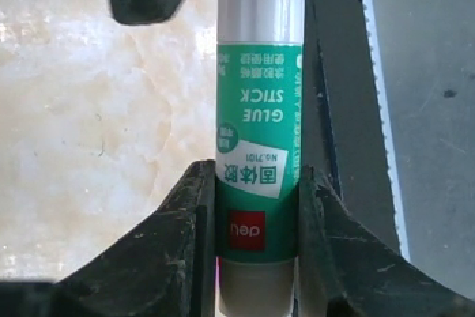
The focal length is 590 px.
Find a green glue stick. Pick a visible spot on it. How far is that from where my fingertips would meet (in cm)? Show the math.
Where the fingertips would meet: pixel (255, 182), depth ≈ 14.9 cm
Green glue stick: pixel (260, 10), depth ≈ 12.5 cm
Forward = object depth - fingertip depth = 12.5 - 14.9 = -2.4 cm
Right of the fingertips ≈ 0.1 cm
Down from the fingertips ≈ -4.0 cm
Straight-line distance = sqrt(forward^2 + right^2 + down^2) = sqrt((-2.4)^2 + 0.1^2 + (-4.0)^2) = 4.7 cm
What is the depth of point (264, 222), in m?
0.127
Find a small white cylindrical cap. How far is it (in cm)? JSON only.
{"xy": [256, 283], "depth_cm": 12.8}
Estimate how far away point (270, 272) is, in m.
0.128
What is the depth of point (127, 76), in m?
0.309
